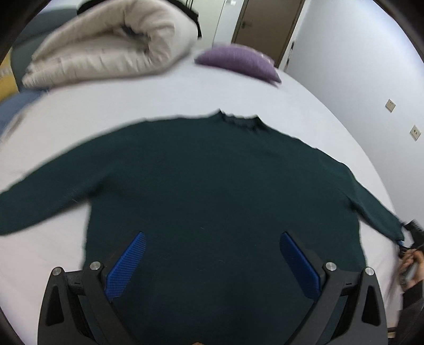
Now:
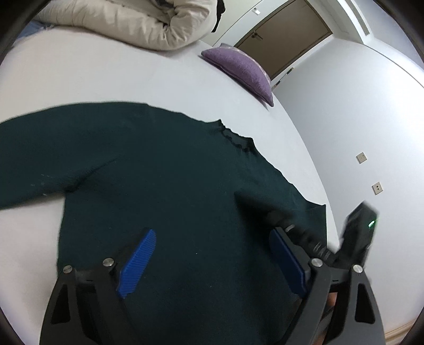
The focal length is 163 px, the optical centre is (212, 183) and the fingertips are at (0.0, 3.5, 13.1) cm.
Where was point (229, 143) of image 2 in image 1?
[234, 126]
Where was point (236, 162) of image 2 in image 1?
[245, 141]
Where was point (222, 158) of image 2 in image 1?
[226, 141]
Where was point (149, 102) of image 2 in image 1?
[150, 116]
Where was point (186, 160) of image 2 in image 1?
[188, 151]
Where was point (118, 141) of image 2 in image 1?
[126, 153]
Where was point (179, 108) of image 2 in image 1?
[180, 112]
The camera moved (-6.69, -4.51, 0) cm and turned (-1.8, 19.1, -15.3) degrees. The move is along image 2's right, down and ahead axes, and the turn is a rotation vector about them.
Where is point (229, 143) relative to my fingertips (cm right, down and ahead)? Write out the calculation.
Match in image 1: (234, 126)
Lens distortion: small
Corrected for the turn = (234, 126) rotated by (1.8, -19.1, 15.3) degrees = (195, 121)
Parallax in x = 195 - 229 = -34 px
Pixels from centre = 195 - 212 = -17 px
Depth = (focal length * move right - pixels from centre * move ahead) / parallax = (163 * (-6.69) - (-17) * 0) / (-34) = (-1090.47 - 0) / (-34) = -1090.47 / (-34) = 32.1 cm
Right of the camera ≈ 3.6 cm
Down from the camera ≈ -8.1 cm
Offset = (right, down, depth) - fingertips = (3.6, -8.1, 32.1) - (0.0, 3.5, 13.1) = (3.6, -11.6, 19.0) cm
Would the fingertips close on that exact spot? no
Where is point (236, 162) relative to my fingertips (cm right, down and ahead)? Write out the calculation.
Match in image 1: (245, 141)
Lens distortion: small
Corrected for the turn = (245, 141) rotated by (1.8, -19.1, 15.3) degrees = (201, 139)
Parallax in x = 201 - 236 = -35 px
Pixels from centre = 201 - 212 = -11 px
Depth = (focal length * move right - pixels from centre * move ahead) / parallax = (163 * (-6.69) - (-11) * 0) / (-35) = (-1090.47 - 0) / (-35) = -1090.47 / (-35) = 31.2 cm
Right of the camera ≈ 4.7 cm
Down from the camera ≈ -4.1 cm
Offset = (right, down, depth) - fingertips = (4.7, -4.1, 31.2) - (0.0, 3.5, 13.1) = (4.7, -7.6, 18.1) cm
Would the fingertips close on that exact spot? no
